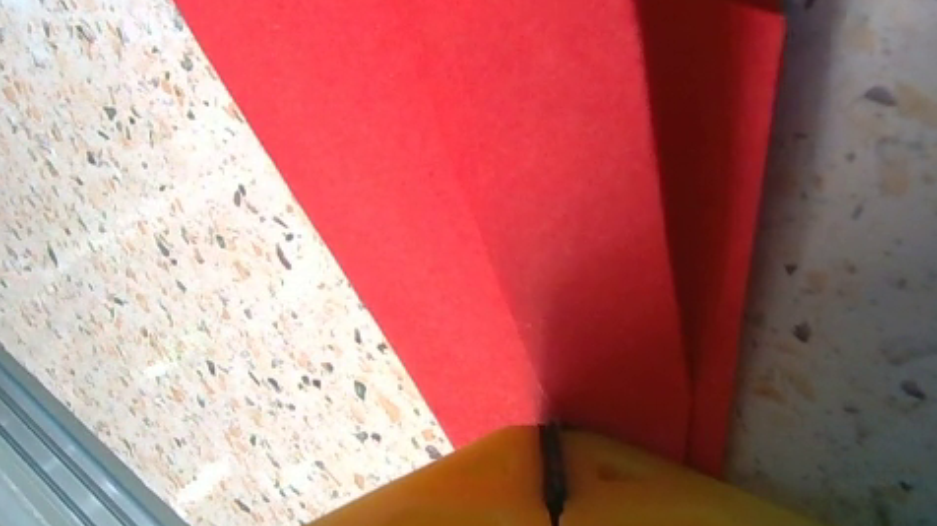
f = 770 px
Along the hand's up/down axis, how far is the red paper near (469, 0) from the gripper's pointing line?
Up: 2.2 inches

Determine the left-right offset of the red paper near (469, 0) from the fingertips.
Left: 0.3 inches

What left-right shift would put the TCP in line with the aluminium rail near (48, 446)?
Left: 6.6 inches

How far forward of the tool tip is the aluminium rail near (48, 446), along the tool axis?
4.7 inches

How far back from the lens is the red paper near (469, 0)?
2.7 inches

